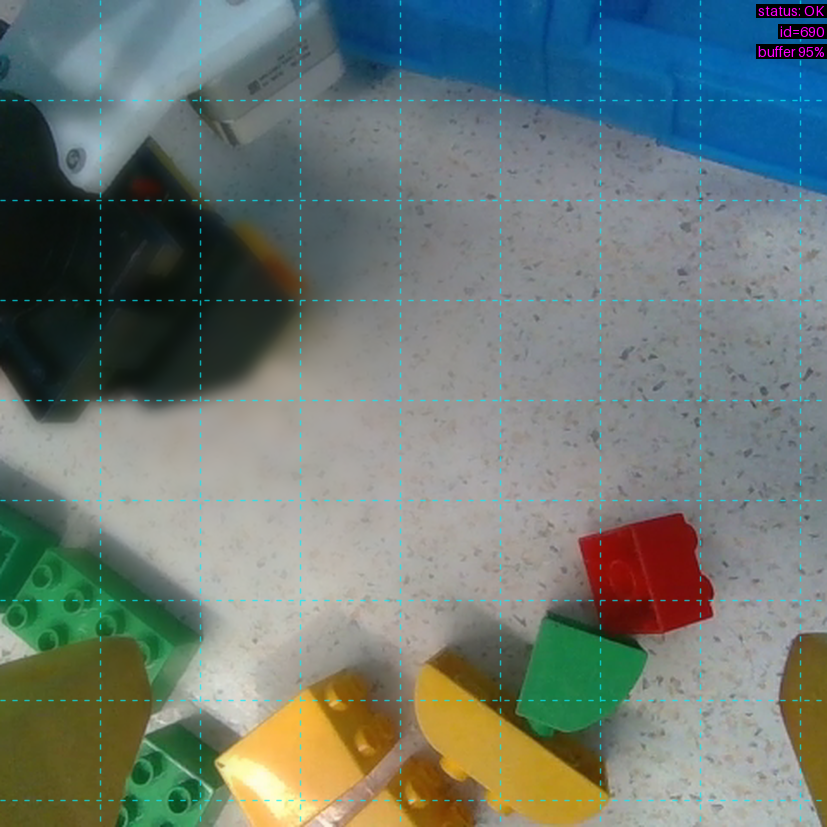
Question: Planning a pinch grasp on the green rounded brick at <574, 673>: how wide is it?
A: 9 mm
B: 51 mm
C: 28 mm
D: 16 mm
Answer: C: 28 mm

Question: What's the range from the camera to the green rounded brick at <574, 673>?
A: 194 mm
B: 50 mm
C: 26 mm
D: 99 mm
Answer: A: 194 mm

